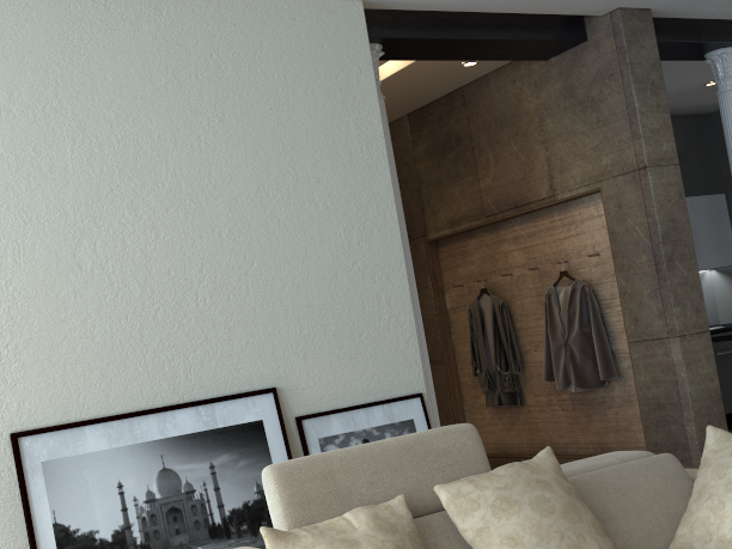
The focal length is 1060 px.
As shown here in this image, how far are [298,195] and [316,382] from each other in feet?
2.91

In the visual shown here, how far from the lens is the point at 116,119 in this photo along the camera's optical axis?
464 cm

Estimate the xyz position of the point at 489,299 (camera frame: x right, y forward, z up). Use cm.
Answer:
(90, 776, -18)

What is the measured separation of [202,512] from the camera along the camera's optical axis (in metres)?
4.48

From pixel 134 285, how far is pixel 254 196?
72 centimetres

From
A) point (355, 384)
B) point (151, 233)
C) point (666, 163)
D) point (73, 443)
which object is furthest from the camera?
point (666, 163)

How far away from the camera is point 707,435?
3.82 meters

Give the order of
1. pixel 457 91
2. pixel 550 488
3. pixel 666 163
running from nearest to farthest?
1. pixel 550 488
2. pixel 666 163
3. pixel 457 91

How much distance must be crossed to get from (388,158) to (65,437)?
2.09 metres

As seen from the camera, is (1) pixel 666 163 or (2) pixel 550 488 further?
(1) pixel 666 163

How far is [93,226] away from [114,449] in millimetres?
945

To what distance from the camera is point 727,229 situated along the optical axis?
10.5 metres

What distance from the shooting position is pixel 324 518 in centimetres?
320

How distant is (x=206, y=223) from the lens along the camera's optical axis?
478cm

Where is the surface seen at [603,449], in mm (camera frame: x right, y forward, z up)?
(1553, 6953, -1143)

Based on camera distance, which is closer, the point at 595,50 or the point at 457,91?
the point at 595,50

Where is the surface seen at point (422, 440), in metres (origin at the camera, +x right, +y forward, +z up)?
(0.19, 3.47, -0.54)

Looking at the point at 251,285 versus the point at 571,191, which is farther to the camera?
the point at 571,191

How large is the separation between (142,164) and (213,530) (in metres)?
1.62

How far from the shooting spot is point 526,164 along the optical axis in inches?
282

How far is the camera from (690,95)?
9.44 meters

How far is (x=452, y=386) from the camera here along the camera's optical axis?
8216 mm

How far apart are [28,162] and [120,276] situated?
611mm
